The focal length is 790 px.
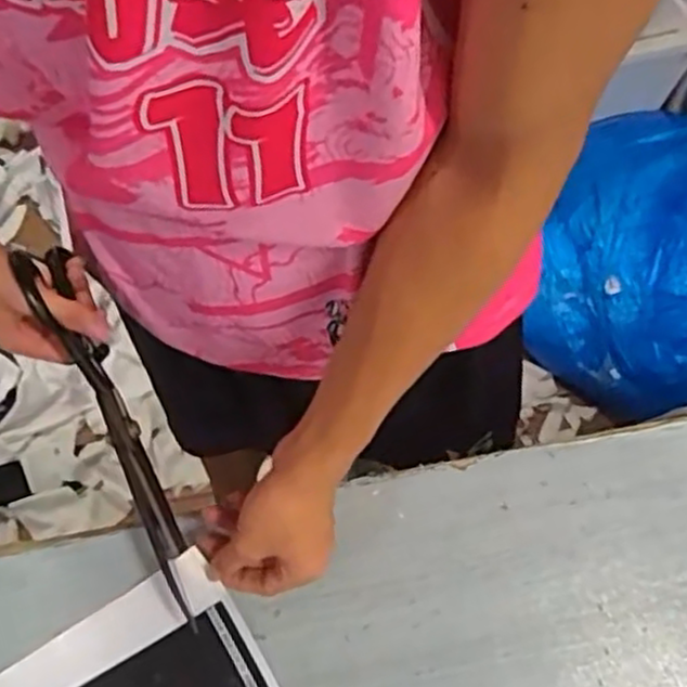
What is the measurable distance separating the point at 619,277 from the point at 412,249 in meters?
0.928

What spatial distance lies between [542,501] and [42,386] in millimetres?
992

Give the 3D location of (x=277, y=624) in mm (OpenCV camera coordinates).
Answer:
(-47, 200, 558)

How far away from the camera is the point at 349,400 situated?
1.466 feet

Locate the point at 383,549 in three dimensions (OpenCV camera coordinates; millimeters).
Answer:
(29, 152, 578)

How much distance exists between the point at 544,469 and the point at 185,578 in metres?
0.274

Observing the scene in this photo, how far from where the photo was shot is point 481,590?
563mm

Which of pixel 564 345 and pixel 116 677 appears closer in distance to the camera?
pixel 116 677

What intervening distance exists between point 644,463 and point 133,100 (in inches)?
18.59

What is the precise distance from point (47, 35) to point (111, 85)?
0.045 metres

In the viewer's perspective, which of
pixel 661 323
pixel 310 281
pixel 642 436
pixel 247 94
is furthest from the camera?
pixel 661 323

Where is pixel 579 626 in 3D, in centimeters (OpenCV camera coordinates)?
(16.6, 20.0, 55.1)

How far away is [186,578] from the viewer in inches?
21.77

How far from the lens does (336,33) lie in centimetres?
25.6

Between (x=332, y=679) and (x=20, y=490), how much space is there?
36.20 inches

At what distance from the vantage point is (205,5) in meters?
0.243

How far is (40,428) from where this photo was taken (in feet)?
4.332

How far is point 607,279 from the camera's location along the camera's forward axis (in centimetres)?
123.4

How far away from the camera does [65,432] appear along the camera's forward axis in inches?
52.22

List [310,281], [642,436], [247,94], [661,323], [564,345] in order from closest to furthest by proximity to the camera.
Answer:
[247,94], [310,281], [642,436], [661,323], [564,345]

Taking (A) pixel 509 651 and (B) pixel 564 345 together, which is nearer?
(A) pixel 509 651

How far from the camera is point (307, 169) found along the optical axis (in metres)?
0.335

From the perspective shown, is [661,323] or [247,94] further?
[661,323]
